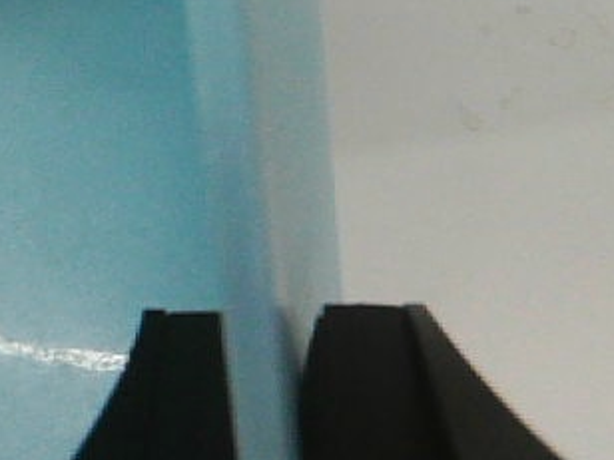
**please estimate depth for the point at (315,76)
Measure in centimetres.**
around 26.0 cm

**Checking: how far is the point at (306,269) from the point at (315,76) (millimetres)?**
around 103 mm

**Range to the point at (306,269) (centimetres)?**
around 16.9 cm

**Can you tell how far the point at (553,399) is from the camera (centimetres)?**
around 31.1 cm

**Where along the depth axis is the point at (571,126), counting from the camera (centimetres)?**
around 28.1 cm

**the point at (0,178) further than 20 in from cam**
no

